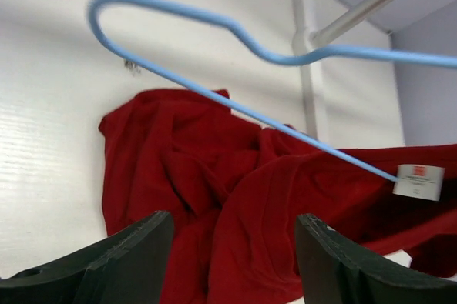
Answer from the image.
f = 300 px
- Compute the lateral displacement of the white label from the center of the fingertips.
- 4.6in right.
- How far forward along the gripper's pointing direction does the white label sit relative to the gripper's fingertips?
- Roughly 1.6in.
